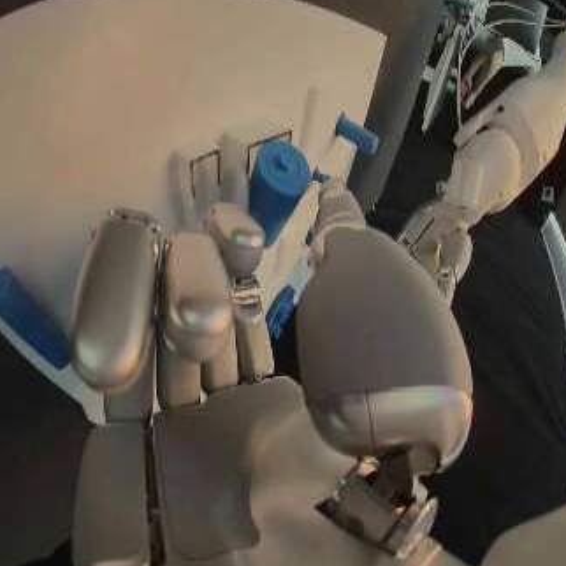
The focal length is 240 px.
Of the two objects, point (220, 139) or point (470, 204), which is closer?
point (220, 139)

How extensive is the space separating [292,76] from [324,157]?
0.099 m

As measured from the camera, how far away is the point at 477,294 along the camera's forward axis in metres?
1.038

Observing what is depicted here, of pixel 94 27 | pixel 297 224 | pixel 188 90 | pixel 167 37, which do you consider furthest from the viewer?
pixel 297 224

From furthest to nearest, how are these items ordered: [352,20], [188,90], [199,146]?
1. [352,20]
2. [199,146]
3. [188,90]

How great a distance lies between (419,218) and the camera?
333 mm

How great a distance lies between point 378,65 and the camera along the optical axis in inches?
9.05

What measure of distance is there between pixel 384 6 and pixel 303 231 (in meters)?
0.238

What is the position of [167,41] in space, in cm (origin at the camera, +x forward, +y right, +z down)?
(7.0, -4.9, -8.1)

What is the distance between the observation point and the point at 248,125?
133mm

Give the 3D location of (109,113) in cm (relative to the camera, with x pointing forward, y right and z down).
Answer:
(6.9, -7.1, -5.3)

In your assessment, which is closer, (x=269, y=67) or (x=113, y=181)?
(x=113, y=181)

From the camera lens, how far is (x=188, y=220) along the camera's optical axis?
0.134 meters

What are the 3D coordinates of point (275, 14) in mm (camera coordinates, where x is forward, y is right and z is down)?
(100, -3, -124)

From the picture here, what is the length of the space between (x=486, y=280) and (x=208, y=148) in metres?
1.587

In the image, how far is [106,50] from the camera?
2.13 inches

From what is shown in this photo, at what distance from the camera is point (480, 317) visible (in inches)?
38.39

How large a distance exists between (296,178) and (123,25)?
0.339ft

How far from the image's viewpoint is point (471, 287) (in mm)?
1052

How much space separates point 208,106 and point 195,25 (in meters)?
0.035

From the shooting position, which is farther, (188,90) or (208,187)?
(208,187)

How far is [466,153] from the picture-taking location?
0.847 feet

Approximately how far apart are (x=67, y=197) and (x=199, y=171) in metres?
0.065
